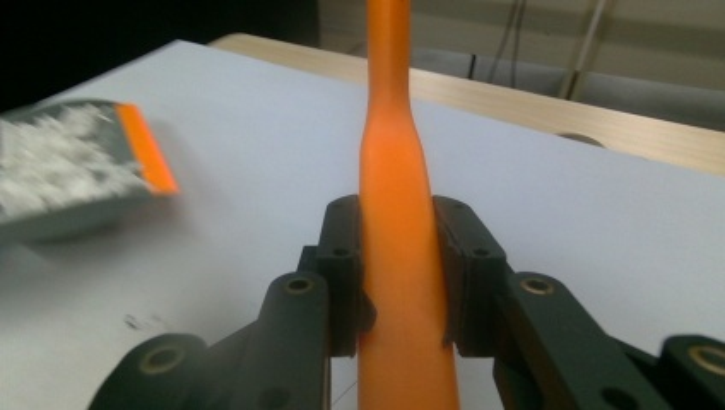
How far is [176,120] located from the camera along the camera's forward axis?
0.384m

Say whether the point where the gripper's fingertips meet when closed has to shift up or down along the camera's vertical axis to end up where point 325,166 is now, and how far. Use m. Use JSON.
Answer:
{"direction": "up", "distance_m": 0.038}

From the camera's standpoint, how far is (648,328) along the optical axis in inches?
7.65

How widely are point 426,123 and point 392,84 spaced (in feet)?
0.644

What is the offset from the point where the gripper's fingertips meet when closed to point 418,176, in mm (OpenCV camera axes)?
(10, -16, 12)

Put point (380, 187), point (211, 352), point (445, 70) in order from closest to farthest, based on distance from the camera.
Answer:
point (211, 352) < point (380, 187) < point (445, 70)

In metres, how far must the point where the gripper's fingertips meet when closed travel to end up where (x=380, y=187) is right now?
0.015

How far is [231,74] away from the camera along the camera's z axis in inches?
17.83

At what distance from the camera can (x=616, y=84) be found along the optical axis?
1.300 m

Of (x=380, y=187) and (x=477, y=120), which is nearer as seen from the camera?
(x=380, y=187)

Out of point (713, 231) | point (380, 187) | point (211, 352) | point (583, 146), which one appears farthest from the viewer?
point (583, 146)

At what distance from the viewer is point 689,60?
3.624 ft

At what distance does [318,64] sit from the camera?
497 millimetres

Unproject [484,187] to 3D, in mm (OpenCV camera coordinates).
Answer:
(93, -13, 280)

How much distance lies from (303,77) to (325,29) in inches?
53.25

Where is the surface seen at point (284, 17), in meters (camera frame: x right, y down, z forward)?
(-0.232, -0.561, 1.113)

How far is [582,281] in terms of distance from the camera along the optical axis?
0.712ft

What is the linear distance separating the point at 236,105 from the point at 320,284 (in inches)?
14.52

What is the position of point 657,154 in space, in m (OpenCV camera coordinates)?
(0.258, -0.043, 0.322)

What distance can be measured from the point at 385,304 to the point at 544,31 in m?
1.416

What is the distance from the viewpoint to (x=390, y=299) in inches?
3.46

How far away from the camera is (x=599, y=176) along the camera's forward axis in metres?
0.279

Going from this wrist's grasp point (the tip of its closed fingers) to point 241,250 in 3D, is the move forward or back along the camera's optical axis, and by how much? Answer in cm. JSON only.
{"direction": "forward", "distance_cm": 14.0}

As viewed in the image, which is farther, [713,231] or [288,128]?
[288,128]

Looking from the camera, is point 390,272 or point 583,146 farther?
point 583,146

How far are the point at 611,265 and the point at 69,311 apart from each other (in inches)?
13.08

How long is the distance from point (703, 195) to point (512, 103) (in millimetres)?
191
